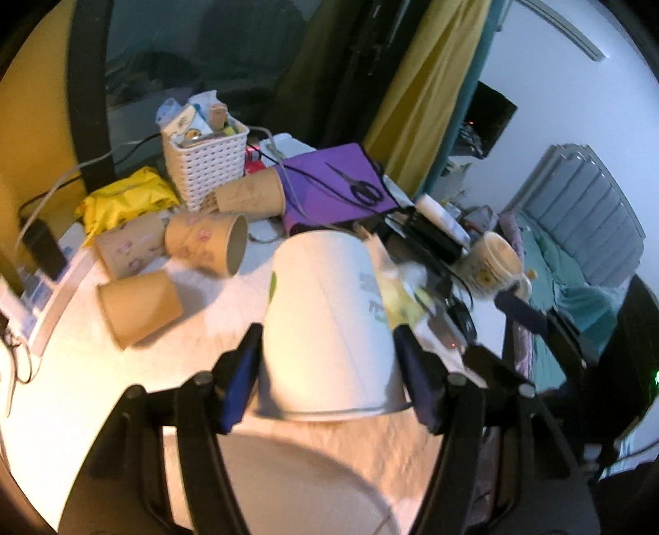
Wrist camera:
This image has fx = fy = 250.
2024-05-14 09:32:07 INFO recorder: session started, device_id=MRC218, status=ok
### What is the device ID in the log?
The device ID is MRC218.

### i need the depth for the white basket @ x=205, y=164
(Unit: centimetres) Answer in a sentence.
The distance between the lens and the white basket @ x=205, y=164 is 26.7 cm.

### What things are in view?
There are paper cups, a white basket, a yellow packet, a purple flat item, scissors, cables, a curtain, a bed and a black gripper.

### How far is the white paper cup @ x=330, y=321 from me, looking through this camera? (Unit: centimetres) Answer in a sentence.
From the lens, the white paper cup @ x=330, y=321 is about 9.1 cm away.

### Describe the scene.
A black gripper holds a large white paper cup over a pale, cluttered table. Several brown paper cups lie on their sides nearby, along with a white basket, a yellow packet, a purple item and some cables. A bed with a grey headboard and a yellow curtain are in the background.

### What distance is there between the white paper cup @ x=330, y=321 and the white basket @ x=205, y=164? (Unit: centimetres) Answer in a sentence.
The white paper cup @ x=330, y=321 and the white basket @ x=205, y=164 sit about 27.5 cm from each other.

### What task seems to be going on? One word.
Grasping

